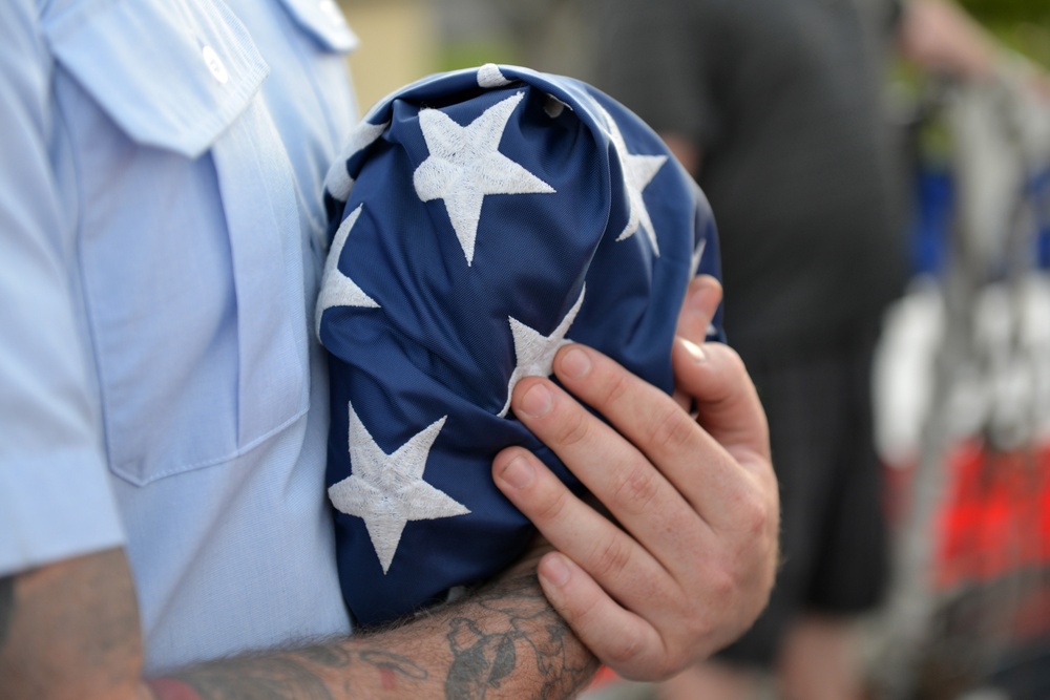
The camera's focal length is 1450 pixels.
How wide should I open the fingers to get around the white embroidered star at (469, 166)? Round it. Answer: The white embroidered star at (469, 166): about 5 cm.
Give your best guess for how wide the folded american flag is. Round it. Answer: 13 cm wide.
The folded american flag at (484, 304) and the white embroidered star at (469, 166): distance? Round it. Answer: Close to 5 cm.
